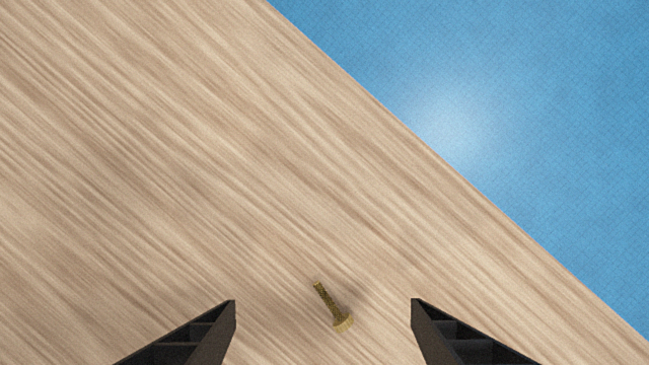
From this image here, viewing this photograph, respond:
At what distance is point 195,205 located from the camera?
173 mm

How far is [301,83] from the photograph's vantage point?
165 millimetres

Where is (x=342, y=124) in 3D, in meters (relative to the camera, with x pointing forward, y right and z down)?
(0.166, 0.008, -0.026)

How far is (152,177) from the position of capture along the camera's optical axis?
17.2cm

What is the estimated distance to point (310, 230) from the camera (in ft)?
0.560

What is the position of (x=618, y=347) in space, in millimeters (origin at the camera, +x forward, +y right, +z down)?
(168, 134, 75)

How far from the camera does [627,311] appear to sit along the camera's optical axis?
2.984 feet

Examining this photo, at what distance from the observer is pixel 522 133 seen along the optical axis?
88.6 cm

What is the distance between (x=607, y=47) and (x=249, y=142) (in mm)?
1026

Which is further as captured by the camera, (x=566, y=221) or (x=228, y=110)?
(x=566, y=221)

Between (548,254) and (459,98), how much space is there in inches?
31.08

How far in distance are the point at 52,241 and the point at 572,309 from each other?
247 millimetres

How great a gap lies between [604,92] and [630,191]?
0.245 m

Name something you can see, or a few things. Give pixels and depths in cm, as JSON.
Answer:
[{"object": "bolt", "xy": [340, 317], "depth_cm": 16.7}]

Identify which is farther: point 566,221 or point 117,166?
point 566,221

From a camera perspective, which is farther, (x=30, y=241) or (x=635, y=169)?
(x=635, y=169)

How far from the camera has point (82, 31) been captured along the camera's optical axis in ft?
0.552

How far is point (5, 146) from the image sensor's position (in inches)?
6.88
